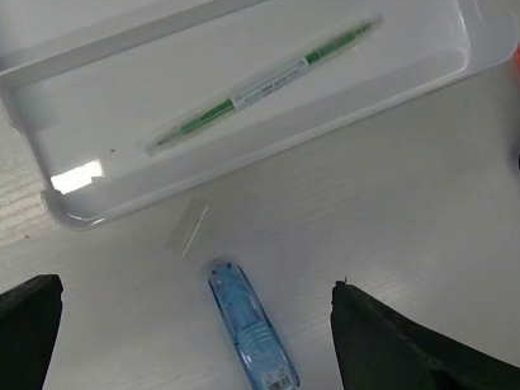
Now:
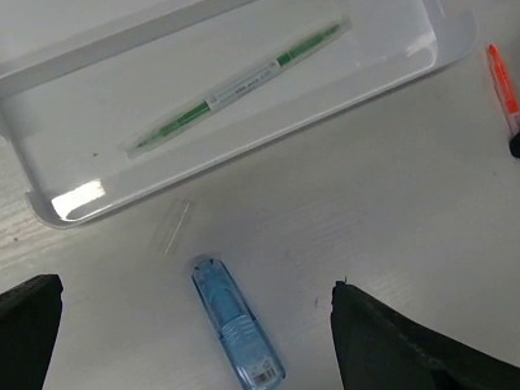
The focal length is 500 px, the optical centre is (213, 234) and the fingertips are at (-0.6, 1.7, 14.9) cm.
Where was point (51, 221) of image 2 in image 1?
[64, 220]
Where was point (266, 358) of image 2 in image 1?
[282, 367]
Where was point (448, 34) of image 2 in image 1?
[483, 38]
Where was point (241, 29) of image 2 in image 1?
[270, 24]
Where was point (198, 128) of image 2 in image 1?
[221, 127]
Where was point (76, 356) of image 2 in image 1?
[84, 356]
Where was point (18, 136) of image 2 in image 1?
[32, 129]
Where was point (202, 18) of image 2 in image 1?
[229, 11]
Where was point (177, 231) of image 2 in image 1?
[195, 233]
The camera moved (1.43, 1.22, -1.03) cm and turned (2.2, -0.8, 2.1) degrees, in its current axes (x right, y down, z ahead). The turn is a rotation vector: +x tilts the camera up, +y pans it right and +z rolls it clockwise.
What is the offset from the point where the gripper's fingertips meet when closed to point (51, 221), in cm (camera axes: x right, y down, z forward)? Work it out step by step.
In image 1: (64, 220)
Lens distortion: small
Corrected for the turn = (64, 220) rotated by (-2.2, 0.8, -2.1) degrees = (72, 245)
Parallax in y = 245 − 221 = 24 px
Pixels from centre = 245 − 234 = 11 px
Depth = (focal length × move down − pixels from centre × move ahead) ÷ parallax = (500 × 1.22 − 11 × (-1.03)) ÷ 24 = (610 − (-11.33)) ÷ 24 = 621.33 ÷ 24 = 25.9 cm
Right of the camera = (x − centre x) × depth ÷ focal length = (51 − 213) × 25.9 ÷ 500 = -8.4 cm
Down from the camera = (y − centre y) × depth ÷ focal length = (221 − 234) × 25.9 ÷ 500 = -0.7 cm
From the fingertips = (right, down, depth) − fingertips = (-8.4, -0.7, 25.9) − (-0.6, 1.7, 14.9) = (-7.8, -2.4, 11.0) cm
Would closing now pinch that exact spot? no
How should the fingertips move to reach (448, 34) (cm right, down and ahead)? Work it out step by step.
In image 1: (483, 38)
Lens distortion: small
Corrected for the turn = (483, 38) rotated by (-2.2, 0.8, -2.1) degrees = (481, 49)
Parallax in x = 481 − 448 = 33 px
Pixels from centre = 481 − 213 = 268 px
Depth = (focal length × move right − pixels from centre × move ahead) ÷ parallax = (500 × 1.43 − 268 × (-1.03)) ÷ 33 = (715 − (-276.04)) ÷ 33 = 991.04 ÷ 33 = 30.0 cm
Right of the camera ≈ 14.3 cm
Down from the camera ≈ -12.1 cm
From the fingertips = (right, down, depth) − fingertips = (14.3, -12.1, 30.0) − (-0.6, 1.7, 14.9) = (14.9, -13.8, 15.1) cm
Would closing now pinch that exact spot? no
